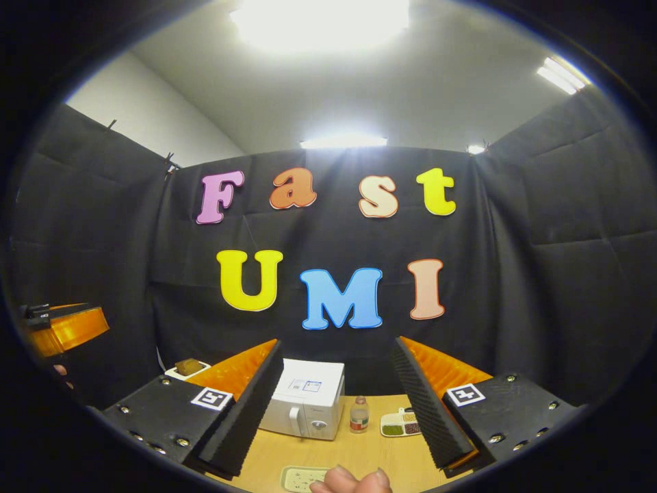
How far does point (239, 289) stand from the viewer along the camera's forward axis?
0.901m

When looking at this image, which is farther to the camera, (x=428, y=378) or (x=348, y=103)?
(x=348, y=103)

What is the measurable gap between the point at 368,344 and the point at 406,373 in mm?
788

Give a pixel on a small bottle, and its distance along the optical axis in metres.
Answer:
[359,415], 0.456 metres

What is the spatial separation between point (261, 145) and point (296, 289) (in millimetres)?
2806

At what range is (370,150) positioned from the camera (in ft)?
3.511

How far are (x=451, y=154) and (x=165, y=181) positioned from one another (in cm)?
176.5

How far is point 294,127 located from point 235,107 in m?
0.855

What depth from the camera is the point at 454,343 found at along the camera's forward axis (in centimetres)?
74.3

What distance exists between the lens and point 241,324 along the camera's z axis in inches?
34.18

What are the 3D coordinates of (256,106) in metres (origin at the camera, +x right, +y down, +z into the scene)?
(-0.852, -1.848, 1.939)

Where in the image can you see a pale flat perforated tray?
(300, 478)

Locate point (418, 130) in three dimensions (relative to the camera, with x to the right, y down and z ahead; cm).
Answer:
(117.2, -175.2, 232.9)

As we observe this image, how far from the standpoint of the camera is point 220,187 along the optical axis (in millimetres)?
1029

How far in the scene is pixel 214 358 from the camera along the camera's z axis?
843 millimetres

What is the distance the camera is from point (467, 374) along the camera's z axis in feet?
0.252

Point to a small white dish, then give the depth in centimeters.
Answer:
(189, 368), 61.4 centimeters

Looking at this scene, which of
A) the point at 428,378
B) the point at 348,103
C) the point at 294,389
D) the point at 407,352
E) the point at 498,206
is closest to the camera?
the point at 428,378

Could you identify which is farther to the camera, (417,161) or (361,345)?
(417,161)

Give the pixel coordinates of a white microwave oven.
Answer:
(306, 404)

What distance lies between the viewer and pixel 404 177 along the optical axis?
1.002m
